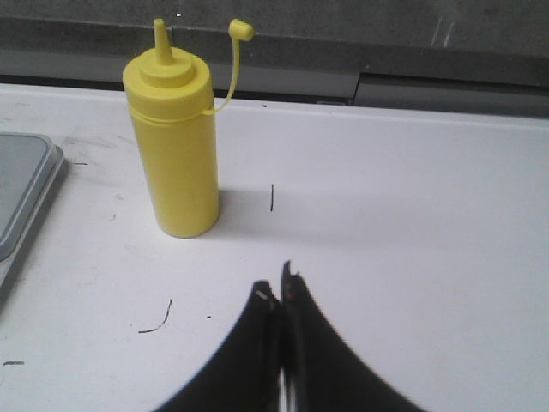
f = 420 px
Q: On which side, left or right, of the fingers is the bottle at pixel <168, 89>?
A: Left, that's it.
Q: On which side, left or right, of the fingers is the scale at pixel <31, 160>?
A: Left, that's it.
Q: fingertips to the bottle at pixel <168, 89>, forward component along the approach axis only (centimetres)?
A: About 19.3 cm along the axis.
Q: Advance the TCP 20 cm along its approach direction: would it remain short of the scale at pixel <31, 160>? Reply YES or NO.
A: YES
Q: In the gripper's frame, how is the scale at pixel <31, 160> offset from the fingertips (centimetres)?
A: It's 23.3 cm left, 4.0 cm down and 29.0 cm forward.
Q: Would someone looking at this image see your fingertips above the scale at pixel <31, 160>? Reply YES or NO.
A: NO.
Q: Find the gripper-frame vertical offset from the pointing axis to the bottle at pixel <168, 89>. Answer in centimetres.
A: Shift 3.8 cm up.
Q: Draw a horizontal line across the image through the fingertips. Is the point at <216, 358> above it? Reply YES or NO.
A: NO.
